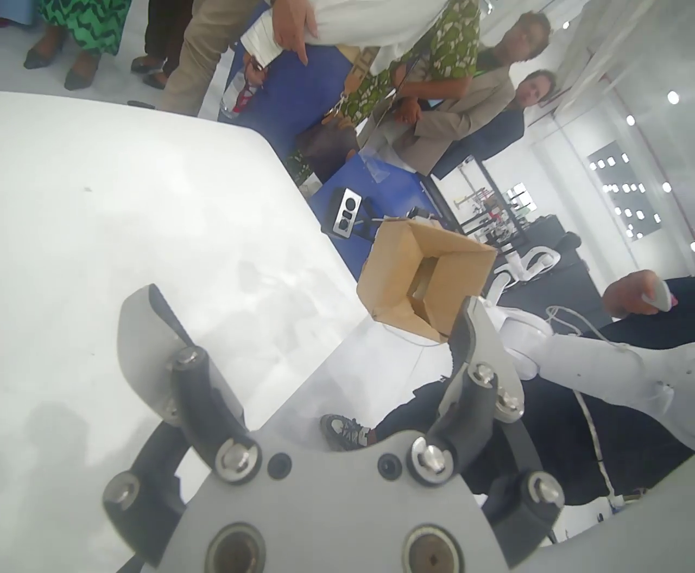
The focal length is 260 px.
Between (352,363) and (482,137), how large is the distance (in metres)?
1.751

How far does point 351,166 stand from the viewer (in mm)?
791

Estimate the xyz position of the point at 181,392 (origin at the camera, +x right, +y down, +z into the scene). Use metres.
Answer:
(-0.042, 0.028, 0.068)

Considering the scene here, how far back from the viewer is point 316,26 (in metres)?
0.546

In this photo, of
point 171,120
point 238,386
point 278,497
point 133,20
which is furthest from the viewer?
point 133,20

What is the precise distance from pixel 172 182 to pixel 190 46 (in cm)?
83.8

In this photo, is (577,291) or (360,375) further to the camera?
(577,291)

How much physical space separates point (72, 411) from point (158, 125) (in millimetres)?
506

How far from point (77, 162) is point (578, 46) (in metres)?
8.117

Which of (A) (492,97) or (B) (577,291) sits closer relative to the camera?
(A) (492,97)

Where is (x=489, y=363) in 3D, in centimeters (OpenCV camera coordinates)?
(5.3, 2.7, 8.9)

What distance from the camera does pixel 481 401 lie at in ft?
0.237

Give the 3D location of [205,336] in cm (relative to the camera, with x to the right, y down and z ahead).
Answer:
(-19.3, 7.3, 37.5)

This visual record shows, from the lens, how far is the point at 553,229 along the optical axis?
288.3 centimetres

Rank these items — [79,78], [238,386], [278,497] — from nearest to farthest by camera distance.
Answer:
[278,497] < [238,386] < [79,78]

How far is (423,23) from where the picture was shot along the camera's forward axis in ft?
1.912

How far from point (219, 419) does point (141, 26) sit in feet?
8.727

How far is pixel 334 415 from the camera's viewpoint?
1261 mm

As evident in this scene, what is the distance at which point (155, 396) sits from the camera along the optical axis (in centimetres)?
7.3

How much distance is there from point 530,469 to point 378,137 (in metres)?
1.646

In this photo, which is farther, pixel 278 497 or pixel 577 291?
pixel 577 291

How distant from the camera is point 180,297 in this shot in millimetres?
374

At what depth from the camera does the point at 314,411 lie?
126.0 cm
